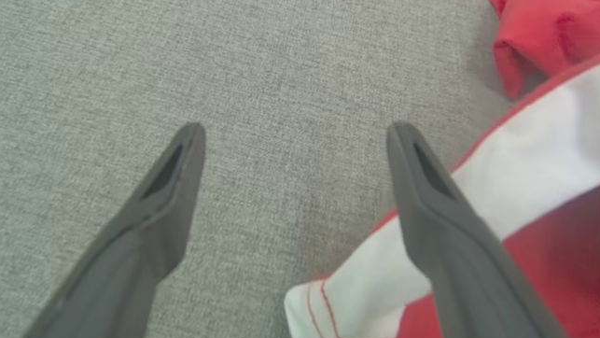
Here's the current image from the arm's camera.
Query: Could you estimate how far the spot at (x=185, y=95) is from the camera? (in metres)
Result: about 0.172 metres
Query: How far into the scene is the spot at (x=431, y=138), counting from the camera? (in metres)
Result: about 0.184 metres
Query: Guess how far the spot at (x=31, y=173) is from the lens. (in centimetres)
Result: about 14.7 centimetres
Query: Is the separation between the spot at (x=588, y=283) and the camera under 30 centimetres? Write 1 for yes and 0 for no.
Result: 1
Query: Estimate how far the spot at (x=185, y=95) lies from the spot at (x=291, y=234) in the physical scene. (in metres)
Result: about 0.068 metres
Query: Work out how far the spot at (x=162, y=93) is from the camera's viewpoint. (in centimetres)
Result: about 17.1 centimetres
